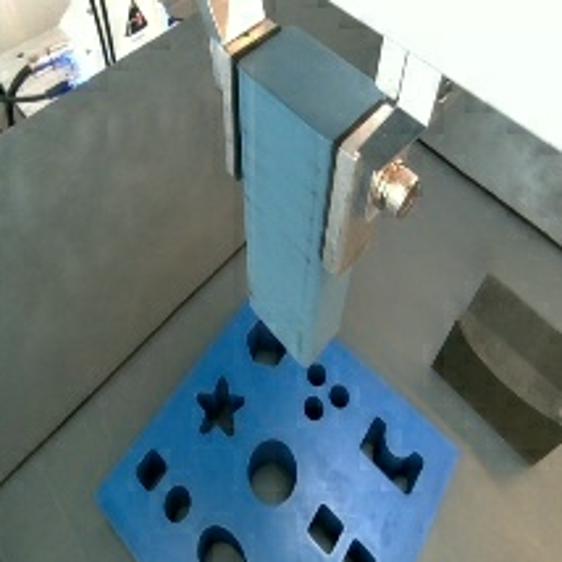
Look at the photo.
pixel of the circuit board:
no circuit board in view
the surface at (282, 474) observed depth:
391 millimetres
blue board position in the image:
(172, 479)
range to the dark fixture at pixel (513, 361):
465 millimetres
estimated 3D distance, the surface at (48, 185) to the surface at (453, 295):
456 millimetres
